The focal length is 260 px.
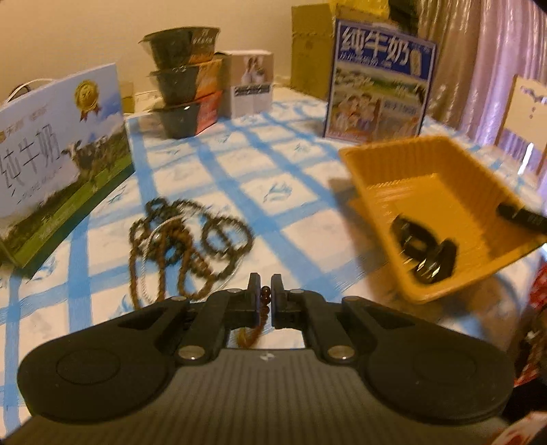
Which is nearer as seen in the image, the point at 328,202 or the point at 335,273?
the point at 335,273

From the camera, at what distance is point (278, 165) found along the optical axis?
430 mm

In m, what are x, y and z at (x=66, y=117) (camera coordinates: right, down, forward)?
(-0.255, -0.127, 0.232)

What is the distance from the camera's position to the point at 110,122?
1.040 feet

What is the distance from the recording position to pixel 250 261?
0.858 feet

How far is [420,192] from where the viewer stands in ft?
1.142

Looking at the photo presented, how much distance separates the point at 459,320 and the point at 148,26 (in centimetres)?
130.5

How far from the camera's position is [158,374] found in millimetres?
48

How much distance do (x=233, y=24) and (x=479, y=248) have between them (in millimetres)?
1265

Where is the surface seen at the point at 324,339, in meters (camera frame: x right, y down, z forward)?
(0.016, 0.035, 0.065)

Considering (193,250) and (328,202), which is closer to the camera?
(193,250)

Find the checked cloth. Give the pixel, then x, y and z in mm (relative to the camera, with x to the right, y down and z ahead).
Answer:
(291,191), at (35, -37, 366)

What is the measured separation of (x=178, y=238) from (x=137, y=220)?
8.8 centimetres

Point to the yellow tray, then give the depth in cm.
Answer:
[441, 191], 33.8 cm

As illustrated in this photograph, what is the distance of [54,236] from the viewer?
24.9 centimetres

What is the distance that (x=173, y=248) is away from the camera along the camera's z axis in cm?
26.5

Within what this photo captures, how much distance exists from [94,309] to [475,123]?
1.977 meters

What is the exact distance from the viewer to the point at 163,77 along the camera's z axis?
1.466 feet

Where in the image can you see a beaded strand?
(266, 309)

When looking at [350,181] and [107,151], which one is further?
[350,181]
